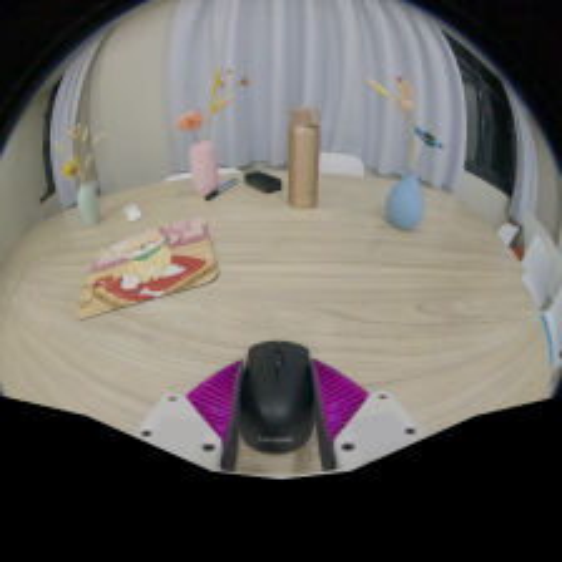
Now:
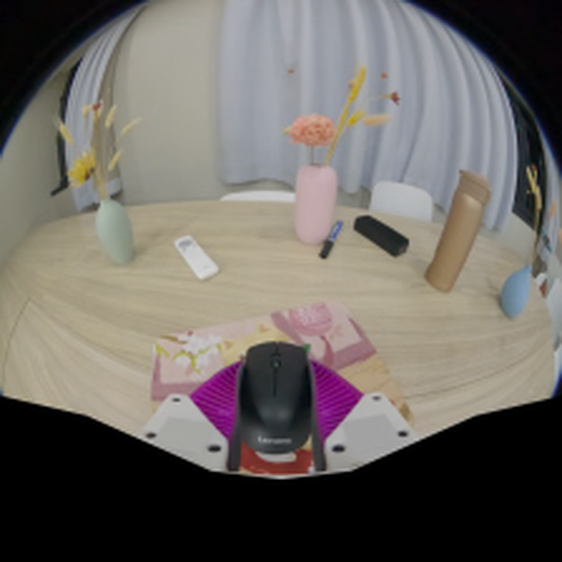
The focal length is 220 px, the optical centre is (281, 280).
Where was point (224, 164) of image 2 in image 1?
[175, 156]
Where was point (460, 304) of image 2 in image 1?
[319, 216]
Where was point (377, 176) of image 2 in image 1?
hidden
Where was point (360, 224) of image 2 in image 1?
[248, 178]
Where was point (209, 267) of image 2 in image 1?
[137, 214]
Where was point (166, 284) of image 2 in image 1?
[113, 228]
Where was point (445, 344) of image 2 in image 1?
[278, 236]
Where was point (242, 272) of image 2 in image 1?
[154, 214]
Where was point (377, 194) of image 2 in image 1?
hidden
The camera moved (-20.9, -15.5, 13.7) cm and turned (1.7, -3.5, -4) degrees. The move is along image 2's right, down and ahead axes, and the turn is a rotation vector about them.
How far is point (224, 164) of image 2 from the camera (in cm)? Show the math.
In image 1: (175, 156)
Lens distortion: too large to triangulate
Estimated depth ≈ 84.0 cm
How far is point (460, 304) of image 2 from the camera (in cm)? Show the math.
In image 1: (319, 216)
Lens distortion: too large to triangulate
Estimated depth ≈ 29.1 cm
